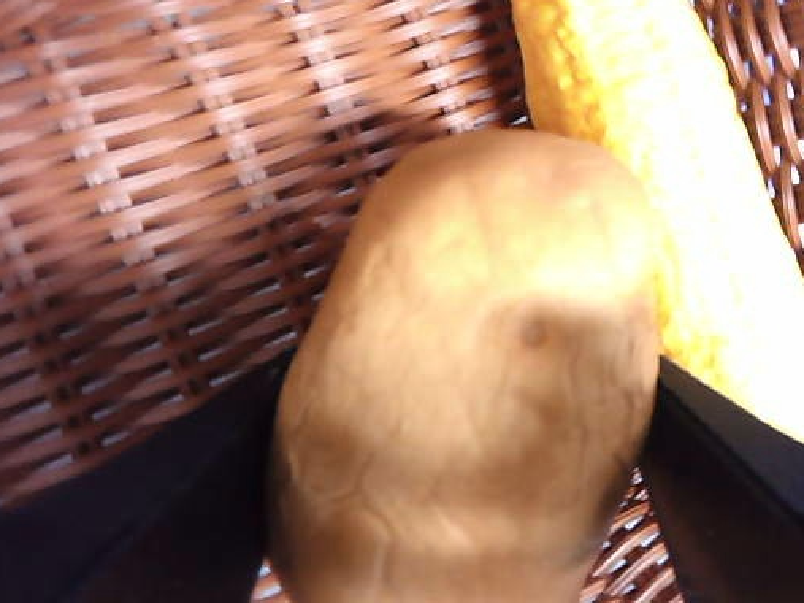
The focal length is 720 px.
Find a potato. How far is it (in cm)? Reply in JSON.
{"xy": [476, 365], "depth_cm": 9.7}
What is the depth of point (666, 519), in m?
0.112
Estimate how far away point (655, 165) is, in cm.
15.7
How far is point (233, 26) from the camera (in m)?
0.165
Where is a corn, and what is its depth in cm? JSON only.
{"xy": [655, 159], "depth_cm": 15.7}
